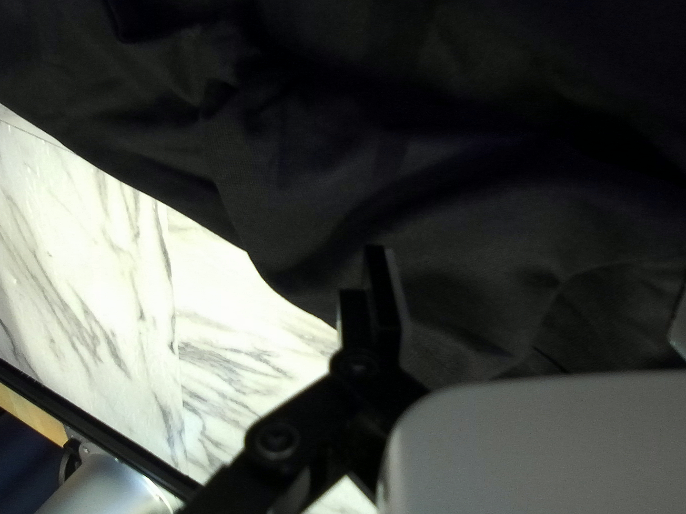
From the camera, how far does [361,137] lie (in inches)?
7.04

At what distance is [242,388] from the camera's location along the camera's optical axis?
1.093 ft

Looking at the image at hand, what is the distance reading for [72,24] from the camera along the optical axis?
0.22 m

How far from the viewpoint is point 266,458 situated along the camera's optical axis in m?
0.09

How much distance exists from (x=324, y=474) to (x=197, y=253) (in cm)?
19.8

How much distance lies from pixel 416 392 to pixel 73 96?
0.23 meters

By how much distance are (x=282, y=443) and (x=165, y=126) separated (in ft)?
0.58

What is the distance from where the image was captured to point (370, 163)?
18.0 cm

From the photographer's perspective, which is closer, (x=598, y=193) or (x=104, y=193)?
(x=598, y=193)

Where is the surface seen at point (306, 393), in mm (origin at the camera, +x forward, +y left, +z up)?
(102, 7, -27)

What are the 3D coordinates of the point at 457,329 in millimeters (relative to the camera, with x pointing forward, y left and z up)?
(202, -44, -28)

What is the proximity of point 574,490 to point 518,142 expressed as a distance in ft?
0.40

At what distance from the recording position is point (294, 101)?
185 mm

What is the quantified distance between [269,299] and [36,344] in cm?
30.4

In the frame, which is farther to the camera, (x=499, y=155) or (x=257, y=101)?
(x=257, y=101)

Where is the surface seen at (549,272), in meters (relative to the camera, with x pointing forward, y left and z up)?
(0.175, -0.069, -0.005)

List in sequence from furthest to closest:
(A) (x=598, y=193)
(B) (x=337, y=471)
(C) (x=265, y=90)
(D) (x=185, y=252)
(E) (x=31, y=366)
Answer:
(E) (x=31, y=366) > (D) (x=185, y=252) > (C) (x=265, y=90) > (A) (x=598, y=193) > (B) (x=337, y=471)

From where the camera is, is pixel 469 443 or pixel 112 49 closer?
pixel 469 443

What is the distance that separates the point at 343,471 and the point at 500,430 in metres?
0.04

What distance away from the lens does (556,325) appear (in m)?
0.19

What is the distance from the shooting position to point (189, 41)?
0.19 metres

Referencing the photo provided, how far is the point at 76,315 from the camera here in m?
0.38

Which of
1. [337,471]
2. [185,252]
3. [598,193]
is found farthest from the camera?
[185,252]
